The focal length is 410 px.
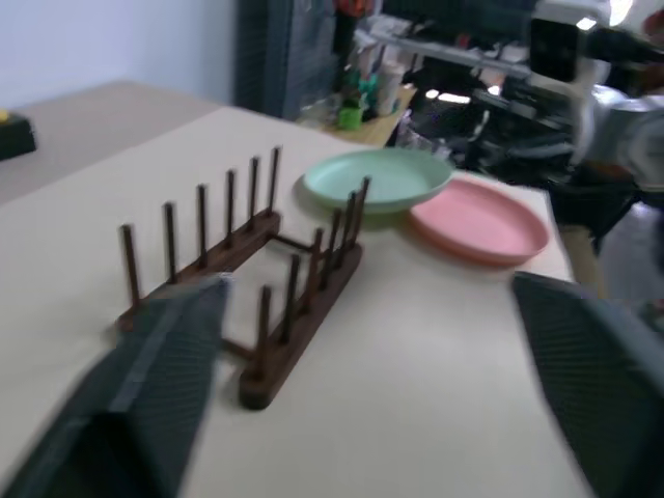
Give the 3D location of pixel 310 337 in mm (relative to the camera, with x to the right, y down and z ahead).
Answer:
(-16, 69, 325)

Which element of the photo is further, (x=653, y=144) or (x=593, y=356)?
(x=653, y=144)

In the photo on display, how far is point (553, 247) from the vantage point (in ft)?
1.689

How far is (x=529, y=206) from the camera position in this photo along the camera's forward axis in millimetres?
553

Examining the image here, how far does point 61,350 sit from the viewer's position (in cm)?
27.9

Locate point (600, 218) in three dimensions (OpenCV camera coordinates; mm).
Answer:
(648, -80, 961)

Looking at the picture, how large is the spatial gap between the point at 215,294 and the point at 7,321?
0.288 metres

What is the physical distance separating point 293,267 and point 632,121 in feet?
1.021

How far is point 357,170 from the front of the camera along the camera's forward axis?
1.929 feet

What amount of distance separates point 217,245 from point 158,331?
1.065 feet

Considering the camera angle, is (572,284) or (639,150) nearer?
(572,284)

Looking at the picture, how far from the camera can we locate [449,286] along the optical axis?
0.414m

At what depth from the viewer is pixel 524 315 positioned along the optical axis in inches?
3.84

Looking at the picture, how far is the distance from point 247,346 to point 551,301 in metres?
0.257

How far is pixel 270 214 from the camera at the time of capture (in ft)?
1.406

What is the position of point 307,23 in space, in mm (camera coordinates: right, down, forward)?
(-59, -594, 1044)

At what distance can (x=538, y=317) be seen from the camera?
91 millimetres

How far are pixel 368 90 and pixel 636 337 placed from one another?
1.311 m

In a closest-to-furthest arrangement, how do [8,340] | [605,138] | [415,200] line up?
[8,340]
[605,138]
[415,200]

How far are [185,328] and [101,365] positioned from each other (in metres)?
0.016

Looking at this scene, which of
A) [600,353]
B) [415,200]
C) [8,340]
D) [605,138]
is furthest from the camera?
[415,200]

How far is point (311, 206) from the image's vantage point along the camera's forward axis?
0.502 meters

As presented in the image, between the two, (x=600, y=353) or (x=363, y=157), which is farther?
(x=363, y=157)
